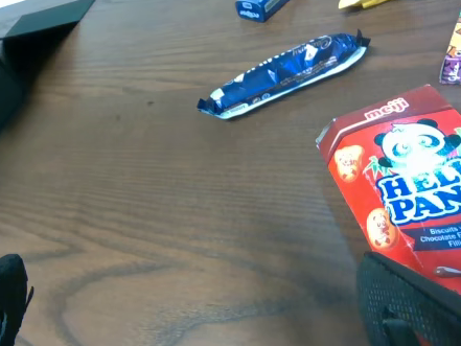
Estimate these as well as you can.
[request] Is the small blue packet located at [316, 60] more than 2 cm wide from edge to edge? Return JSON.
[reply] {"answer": true}
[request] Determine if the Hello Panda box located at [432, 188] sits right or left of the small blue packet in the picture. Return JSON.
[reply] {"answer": "right"}
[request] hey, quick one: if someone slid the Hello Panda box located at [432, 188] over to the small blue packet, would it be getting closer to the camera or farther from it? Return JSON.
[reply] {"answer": "farther"}
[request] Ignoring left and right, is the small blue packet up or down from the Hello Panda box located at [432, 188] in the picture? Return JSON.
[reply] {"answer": "up"}
